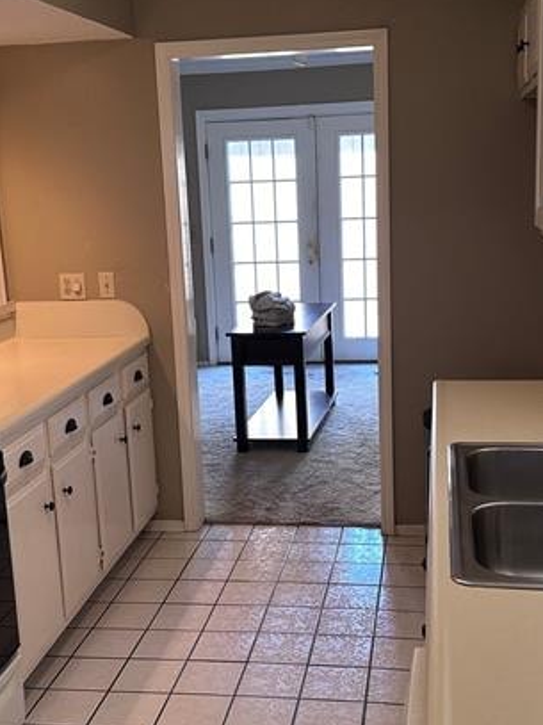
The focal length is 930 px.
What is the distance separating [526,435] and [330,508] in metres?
2.30

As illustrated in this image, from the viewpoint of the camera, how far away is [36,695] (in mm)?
2963

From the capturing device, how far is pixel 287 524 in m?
4.32

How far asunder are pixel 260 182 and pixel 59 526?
514 centimetres

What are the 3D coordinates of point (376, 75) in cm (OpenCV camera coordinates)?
(43, -117, 376)

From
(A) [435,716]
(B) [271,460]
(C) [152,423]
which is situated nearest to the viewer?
(A) [435,716]

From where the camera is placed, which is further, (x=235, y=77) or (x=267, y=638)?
(x=235, y=77)

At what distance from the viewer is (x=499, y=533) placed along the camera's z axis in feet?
6.26

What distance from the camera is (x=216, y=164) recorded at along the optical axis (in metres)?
7.80

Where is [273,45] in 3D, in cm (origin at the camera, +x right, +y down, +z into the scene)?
(1, -130, 380)

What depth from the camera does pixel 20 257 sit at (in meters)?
4.13

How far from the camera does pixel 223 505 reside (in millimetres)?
4620

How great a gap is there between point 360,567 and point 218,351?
445 centimetres

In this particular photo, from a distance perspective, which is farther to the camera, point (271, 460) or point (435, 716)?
point (271, 460)

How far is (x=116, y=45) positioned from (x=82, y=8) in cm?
56

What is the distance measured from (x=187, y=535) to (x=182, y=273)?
3.91 feet

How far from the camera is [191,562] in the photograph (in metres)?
3.95

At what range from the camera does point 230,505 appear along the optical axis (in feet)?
15.1

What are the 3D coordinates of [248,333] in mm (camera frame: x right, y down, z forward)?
(-137, -171, 5532)

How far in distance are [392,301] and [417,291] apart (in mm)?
113

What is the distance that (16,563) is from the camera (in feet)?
9.21

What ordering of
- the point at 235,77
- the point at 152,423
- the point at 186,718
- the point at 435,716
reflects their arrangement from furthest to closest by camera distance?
the point at 235,77 → the point at 152,423 → the point at 186,718 → the point at 435,716

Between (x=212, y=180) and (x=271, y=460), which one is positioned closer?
(x=271, y=460)
